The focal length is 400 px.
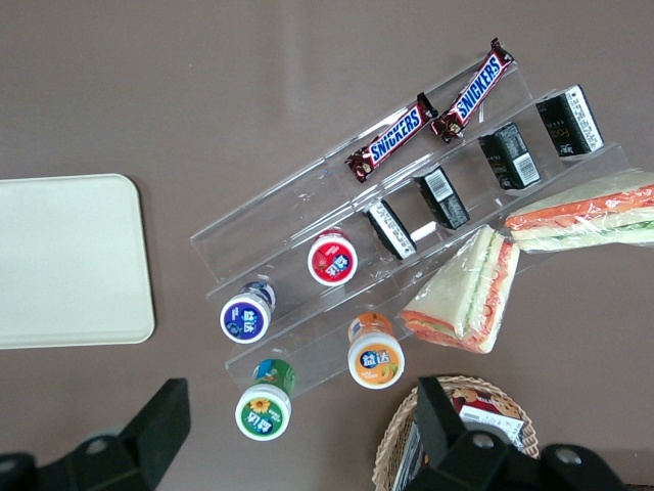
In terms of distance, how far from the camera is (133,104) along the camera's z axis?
570 mm

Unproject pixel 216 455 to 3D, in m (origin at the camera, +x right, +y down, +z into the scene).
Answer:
(-0.195, 0.355, 0.661)

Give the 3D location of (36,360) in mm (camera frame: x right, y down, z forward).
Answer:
(-484, 188, 639)

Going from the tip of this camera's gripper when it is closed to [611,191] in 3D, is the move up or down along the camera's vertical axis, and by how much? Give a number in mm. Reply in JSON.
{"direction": "up", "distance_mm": 103}

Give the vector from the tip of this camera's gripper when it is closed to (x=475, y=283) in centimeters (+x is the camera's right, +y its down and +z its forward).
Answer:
(15.1, -1.6, 23.2)

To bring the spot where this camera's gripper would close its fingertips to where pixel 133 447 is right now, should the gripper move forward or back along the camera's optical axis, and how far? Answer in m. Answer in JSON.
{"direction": "back", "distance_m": 0.051}

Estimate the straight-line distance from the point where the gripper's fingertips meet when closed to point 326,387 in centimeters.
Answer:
51.1

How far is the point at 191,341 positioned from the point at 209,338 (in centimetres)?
3.1

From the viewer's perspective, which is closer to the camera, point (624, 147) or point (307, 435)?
point (624, 147)

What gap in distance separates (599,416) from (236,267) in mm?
631

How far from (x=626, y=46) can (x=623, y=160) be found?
0.160m

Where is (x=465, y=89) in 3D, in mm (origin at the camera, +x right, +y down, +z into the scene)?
(179, -209, 523)

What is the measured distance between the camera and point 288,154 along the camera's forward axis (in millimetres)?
577

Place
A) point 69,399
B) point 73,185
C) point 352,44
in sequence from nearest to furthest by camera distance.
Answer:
point 352,44 → point 73,185 → point 69,399

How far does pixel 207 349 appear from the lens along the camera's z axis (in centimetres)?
63.0

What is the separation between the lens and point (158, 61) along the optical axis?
560 millimetres

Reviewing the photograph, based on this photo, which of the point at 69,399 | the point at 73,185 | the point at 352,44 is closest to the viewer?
the point at 352,44

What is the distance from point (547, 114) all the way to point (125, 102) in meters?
0.579

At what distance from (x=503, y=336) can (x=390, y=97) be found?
1.317 ft

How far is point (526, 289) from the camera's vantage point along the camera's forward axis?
601 millimetres

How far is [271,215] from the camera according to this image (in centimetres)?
59.1

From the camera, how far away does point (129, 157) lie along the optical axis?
582mm

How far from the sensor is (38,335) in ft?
2.068

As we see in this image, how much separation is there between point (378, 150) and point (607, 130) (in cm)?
33.6

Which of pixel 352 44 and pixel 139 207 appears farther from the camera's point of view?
pixel 139 207

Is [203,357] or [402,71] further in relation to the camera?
[203,357]

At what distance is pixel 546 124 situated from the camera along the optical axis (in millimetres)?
503
